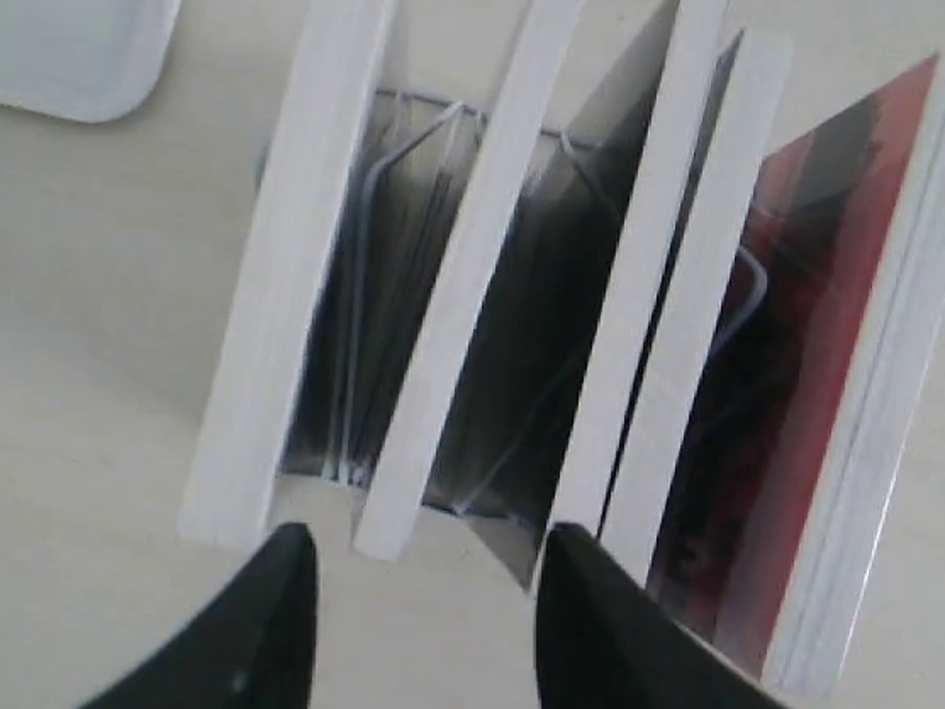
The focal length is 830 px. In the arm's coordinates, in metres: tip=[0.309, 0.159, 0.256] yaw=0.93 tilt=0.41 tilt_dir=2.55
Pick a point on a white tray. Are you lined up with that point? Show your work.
White tray: pixel (61, 53)
Going straight down, the gripper lands at: (434, 527)
Gap right in the picture ≈ -0.181 m
Gap up in the picture ≈ 0.189 m
Picture right, in the arm's axes = (cos(yaw), sin(yaw)) = (cos(0.93), sin(0.93)) = (0.598, 0.802)
Picture up, in the arm's axes = (-sin(yaw), cos(yaw)) = (-0.802, 0.598)
Move = gap right · picture right + gap up · picture up = -0.181 · (0.598, 0.802) + 0.189 · (-0.802, 0.598) = (-0.260, -0.032) m
Goal = tip + move = (0.309, 0.159) + (-0.260, -0.032) = (0.049, 0.127) m
Distance to move = √((-0.260)² + (-0.032)²) = 0.262 m
Lined up (within 0.02 m)? 0.262 ≥ 0.02, so no
